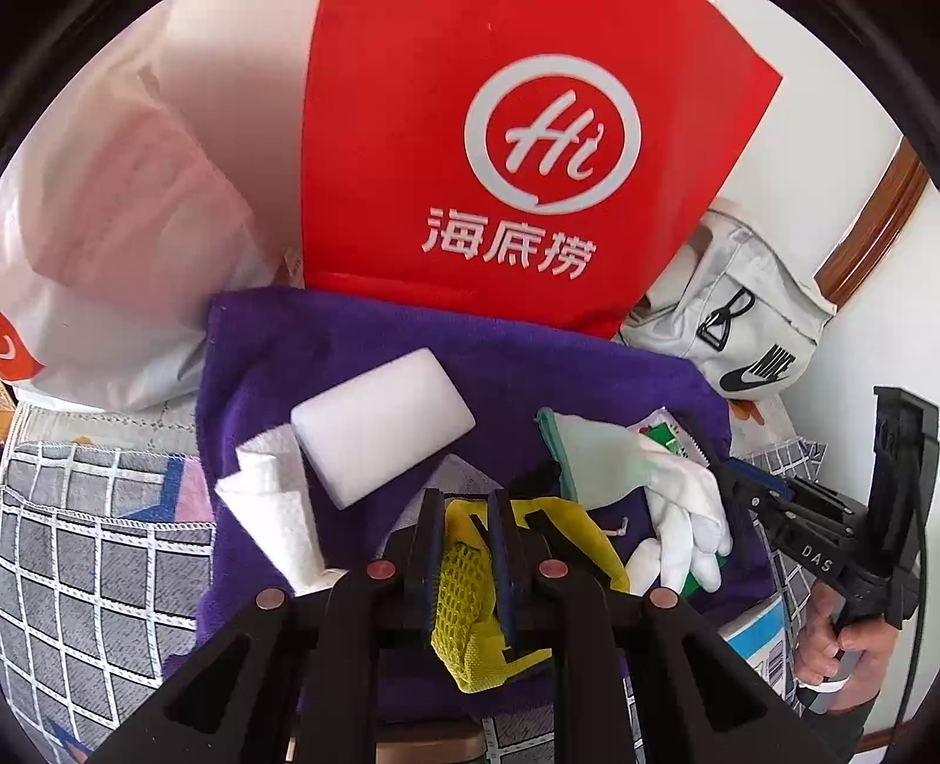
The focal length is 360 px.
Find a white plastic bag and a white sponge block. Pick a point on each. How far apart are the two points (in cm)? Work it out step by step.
White plastic bag: pixel (181, 231), depth ≈ 10.6 cm
White sponge block: pixel (380, 422), depth ≈ 16.2 cm
Difference across the image ≈ 11.8 cm
Depth difference = 16.2 - 10.6 = 5.6 cm
Total distance = √(difference across the image² + depth difference²) = √(11.8² + 5.6²) = 13.1 cm
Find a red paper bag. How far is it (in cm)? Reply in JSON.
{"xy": [520, 160], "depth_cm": 13.6}
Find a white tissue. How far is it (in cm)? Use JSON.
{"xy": [269, 497], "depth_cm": 12.0}
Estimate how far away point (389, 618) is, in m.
0.07
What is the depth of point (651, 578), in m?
0.18
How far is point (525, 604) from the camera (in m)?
0.07
